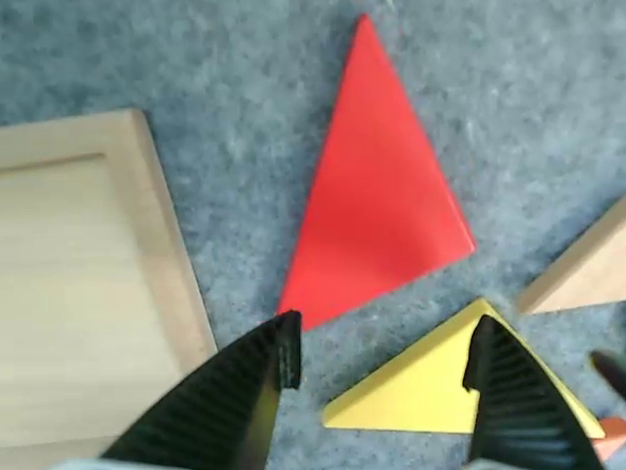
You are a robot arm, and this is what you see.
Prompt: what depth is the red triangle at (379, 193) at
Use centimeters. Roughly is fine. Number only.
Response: 13

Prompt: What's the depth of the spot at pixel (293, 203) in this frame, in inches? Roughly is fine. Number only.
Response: 5

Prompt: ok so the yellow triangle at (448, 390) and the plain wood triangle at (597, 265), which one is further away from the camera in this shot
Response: yellow triangle

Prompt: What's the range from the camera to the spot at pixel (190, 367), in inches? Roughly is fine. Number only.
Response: 6

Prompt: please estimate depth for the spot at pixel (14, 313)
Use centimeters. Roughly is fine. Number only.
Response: 16

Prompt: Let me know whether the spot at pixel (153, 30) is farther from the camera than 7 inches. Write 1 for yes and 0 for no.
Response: 0

